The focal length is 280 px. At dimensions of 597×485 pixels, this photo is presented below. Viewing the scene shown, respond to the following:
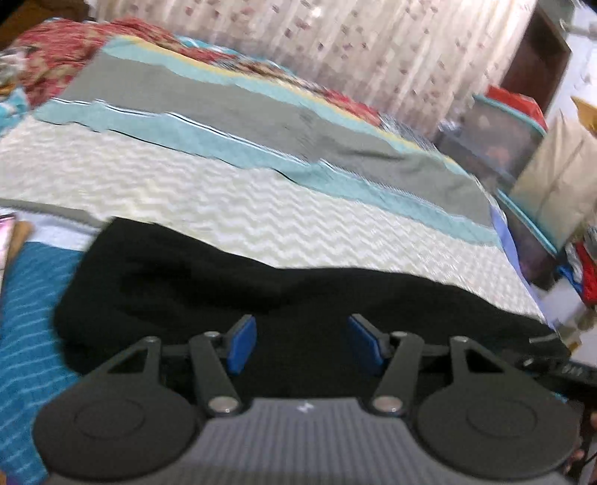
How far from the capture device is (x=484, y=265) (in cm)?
61.0

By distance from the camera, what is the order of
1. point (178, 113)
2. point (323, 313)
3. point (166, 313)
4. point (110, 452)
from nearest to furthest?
point (110, 452)
point (166, 313)
point (323, 313)
point (178, 113)

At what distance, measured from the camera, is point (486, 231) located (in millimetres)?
739

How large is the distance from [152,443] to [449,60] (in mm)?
1683

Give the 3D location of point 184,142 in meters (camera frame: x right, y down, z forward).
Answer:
(-0.235, -0.222, 0.477)

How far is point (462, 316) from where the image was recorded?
0.362 metres

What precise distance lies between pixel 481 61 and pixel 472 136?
51.0cm

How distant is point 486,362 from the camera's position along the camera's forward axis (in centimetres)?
7.1

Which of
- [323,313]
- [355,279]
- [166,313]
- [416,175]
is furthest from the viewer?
[416,175]

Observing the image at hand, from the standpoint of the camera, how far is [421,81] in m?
1.161

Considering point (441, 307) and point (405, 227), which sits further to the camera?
point (405, 227)

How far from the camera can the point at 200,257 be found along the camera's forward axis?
264mm

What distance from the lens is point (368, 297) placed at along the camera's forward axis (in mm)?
317

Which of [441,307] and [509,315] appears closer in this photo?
[441,307]

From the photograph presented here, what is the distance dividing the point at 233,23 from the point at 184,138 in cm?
90.0

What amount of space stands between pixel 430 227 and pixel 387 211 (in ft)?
0.442

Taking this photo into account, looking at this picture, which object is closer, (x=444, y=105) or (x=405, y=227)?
(x=405, y=227)

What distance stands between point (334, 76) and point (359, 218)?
3.293 ft

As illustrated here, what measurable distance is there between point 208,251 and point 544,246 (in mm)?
959

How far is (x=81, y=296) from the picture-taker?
16.8cm

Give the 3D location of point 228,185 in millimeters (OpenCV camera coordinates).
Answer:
(-125, -115, 431)

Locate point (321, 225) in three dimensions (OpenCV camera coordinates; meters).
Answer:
(0.027, -0.052, 0.460)

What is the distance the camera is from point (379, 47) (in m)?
1.035
